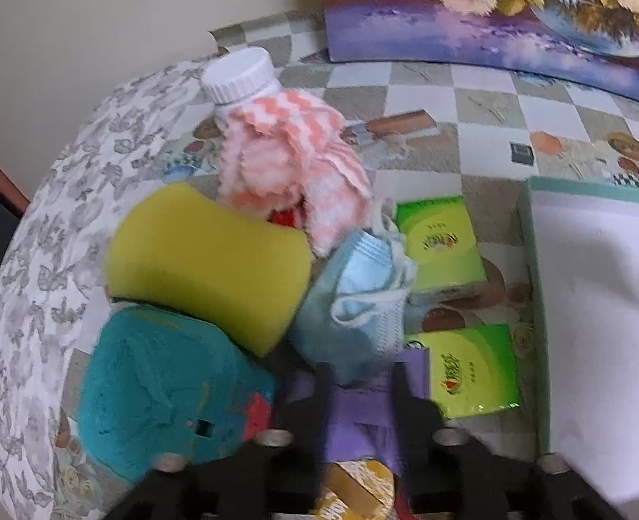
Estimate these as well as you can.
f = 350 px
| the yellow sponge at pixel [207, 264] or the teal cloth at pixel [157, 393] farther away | the yellow sponge |
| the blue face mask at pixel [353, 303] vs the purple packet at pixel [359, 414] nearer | the purple packet |
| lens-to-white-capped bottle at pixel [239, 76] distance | 19.6 cm |
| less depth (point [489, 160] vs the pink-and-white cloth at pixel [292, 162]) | the pink-and-white cloth at pixel [292, 162] |
